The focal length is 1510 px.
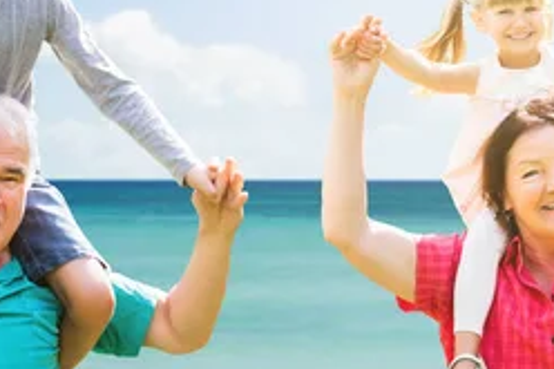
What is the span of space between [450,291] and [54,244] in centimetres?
90

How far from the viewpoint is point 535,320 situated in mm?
3267

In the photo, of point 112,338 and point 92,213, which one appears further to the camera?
point 92,213

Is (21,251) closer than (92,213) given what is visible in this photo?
Yes

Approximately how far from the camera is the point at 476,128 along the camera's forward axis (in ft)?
14.7

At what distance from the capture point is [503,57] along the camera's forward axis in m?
4.73

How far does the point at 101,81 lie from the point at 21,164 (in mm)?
651

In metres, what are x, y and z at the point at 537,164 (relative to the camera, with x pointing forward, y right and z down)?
(3.29, 0.57, -0.04)

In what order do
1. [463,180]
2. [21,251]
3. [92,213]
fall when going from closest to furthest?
1. [21,251]
2. [463,180]
3. [92,213]

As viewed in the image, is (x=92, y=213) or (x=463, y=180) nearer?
(x=463, y=180)

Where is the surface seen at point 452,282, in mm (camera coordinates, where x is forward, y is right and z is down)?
(3434, 399, 223)

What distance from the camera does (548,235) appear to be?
11.2 feet

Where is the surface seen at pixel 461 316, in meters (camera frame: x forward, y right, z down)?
(3.34, 0.41, 0.29)

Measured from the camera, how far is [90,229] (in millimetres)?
56712

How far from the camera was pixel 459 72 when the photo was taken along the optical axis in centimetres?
460

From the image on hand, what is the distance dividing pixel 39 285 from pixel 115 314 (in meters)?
0.20

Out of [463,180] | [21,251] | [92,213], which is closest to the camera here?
[21,251]

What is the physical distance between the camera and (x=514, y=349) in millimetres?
3258

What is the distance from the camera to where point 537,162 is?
329cm

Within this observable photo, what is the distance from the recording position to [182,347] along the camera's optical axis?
3.43 m

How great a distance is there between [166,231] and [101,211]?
69.6ft

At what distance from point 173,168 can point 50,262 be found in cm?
43

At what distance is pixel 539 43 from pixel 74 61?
1.60m
